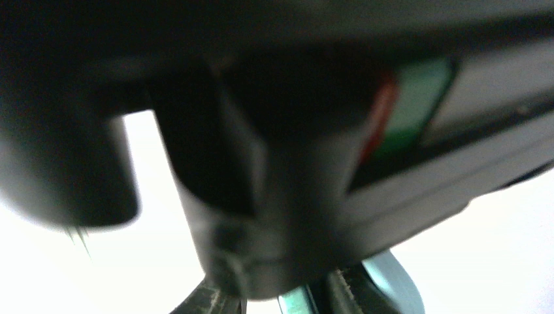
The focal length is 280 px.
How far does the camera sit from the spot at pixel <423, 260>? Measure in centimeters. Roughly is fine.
38 cm

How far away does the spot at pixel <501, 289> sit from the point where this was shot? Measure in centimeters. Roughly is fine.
34 cm

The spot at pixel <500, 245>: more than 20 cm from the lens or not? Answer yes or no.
Yes

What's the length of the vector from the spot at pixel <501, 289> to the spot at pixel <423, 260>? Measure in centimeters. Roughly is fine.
9 cm

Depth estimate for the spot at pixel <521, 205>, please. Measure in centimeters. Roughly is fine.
33 cm

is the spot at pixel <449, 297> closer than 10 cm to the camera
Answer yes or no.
No

